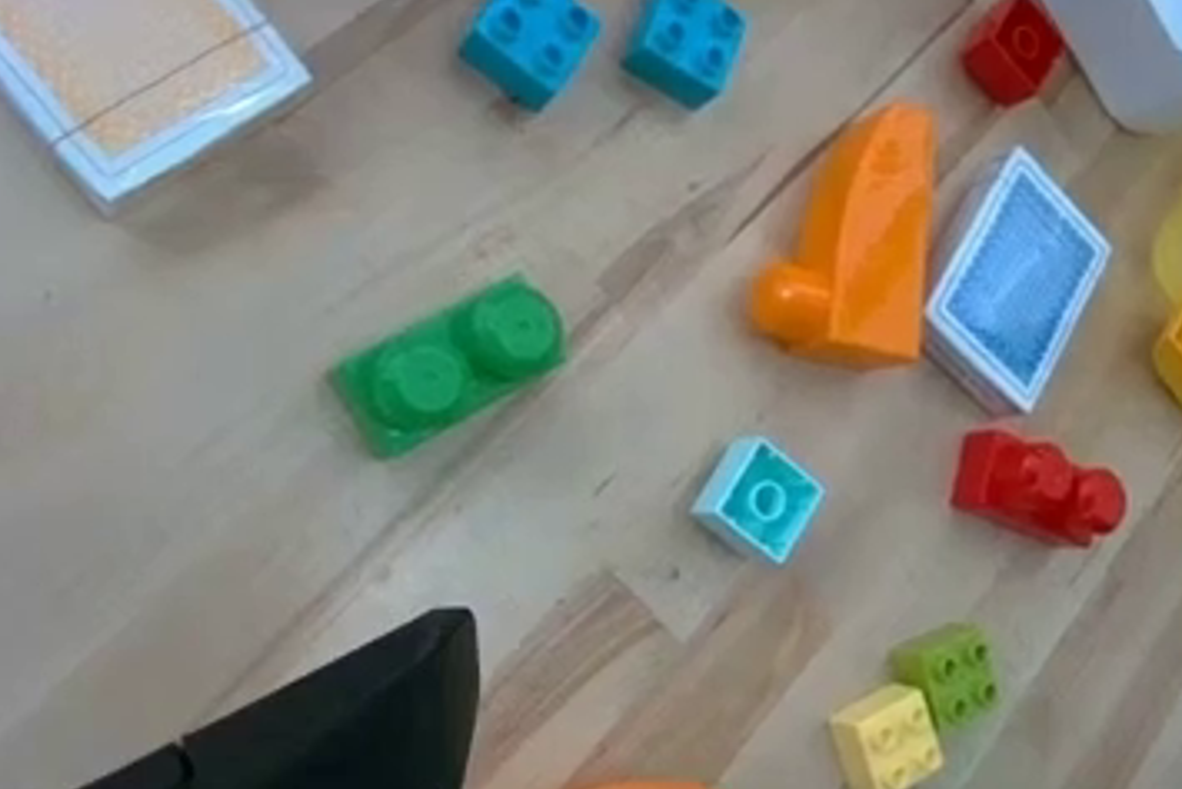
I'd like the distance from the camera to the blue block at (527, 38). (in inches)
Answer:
13.2 inches.
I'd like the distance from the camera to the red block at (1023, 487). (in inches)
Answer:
16.3 inches.
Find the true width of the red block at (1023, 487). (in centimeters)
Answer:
3.6 centimeters.
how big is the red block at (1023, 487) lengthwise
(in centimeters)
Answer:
6.7 centimeters.
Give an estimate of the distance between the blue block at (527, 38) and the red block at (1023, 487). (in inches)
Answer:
9.4 inches.
